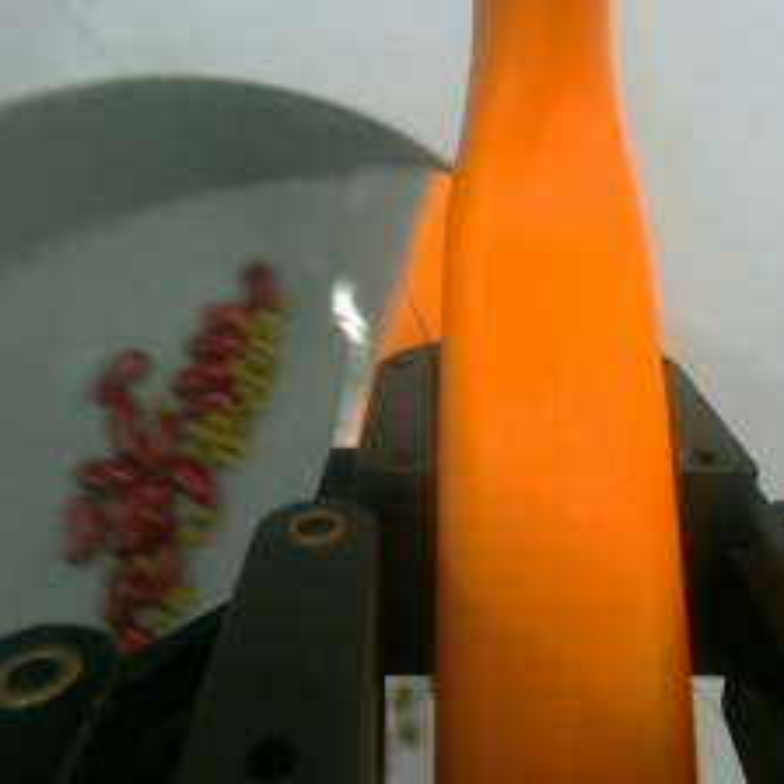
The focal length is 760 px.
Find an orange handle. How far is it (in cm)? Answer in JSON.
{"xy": [561, 649], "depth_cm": 6.7}
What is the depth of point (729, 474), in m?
0.08
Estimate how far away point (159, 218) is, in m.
0.23
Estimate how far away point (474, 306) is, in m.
0.08
